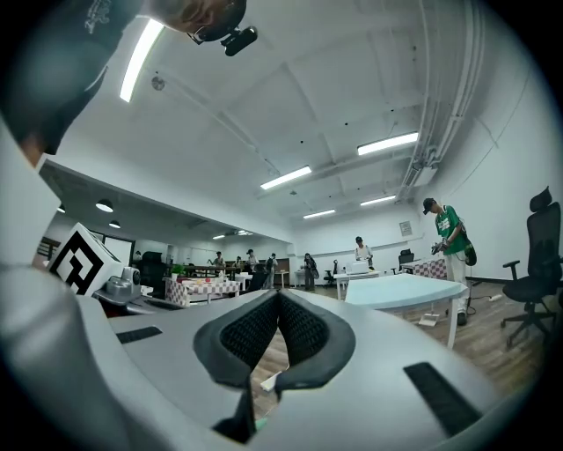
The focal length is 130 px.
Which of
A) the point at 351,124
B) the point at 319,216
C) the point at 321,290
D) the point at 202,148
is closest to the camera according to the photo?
the point at 351,124

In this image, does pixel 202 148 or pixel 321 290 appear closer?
pixel 202 148

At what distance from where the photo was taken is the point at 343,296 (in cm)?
342.4

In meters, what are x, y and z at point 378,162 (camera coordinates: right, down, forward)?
(2.648, -1.625, 2.865)

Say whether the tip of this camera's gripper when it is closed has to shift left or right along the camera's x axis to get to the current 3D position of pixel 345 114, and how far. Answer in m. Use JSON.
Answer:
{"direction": "right", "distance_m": 1.356}

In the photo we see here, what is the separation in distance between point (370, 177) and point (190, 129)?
519.2 centimetres

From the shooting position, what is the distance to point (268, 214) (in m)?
5.261

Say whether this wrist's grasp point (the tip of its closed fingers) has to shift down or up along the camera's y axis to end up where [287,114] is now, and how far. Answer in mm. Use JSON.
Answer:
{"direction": "up", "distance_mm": 2248}

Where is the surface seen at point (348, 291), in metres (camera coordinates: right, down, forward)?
(0.655, 0.637, 1.088)

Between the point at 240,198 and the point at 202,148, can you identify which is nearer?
the point at 202,148

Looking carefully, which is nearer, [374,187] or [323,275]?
[374,187]

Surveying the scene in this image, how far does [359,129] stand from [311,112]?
3.909 ft

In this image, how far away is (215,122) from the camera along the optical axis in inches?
87.17

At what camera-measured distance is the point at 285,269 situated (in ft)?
20.266

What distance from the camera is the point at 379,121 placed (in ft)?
6.740

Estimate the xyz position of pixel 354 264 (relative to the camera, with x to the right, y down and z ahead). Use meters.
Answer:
(1.464, 0.807, 2.336)

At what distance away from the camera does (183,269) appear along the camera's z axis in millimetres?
1988

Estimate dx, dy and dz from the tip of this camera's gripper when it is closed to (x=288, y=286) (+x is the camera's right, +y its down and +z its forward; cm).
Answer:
(45.5, 286.8, 567.1)

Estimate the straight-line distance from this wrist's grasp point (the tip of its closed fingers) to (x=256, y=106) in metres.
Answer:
3.042

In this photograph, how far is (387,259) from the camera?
14.145 feet

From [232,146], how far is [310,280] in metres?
5.193

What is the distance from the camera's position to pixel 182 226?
5.517 meters

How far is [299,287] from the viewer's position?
545.0 centimetres

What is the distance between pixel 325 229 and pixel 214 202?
15.538 feet

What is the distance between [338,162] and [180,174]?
405.5 cm

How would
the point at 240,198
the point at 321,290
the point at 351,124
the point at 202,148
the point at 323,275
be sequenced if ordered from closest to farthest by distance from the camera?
the point at 351,124, the point at 202,148, the point at 240,198, the point at 321,290, the point at 323,275

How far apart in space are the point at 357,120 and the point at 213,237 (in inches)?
270.13
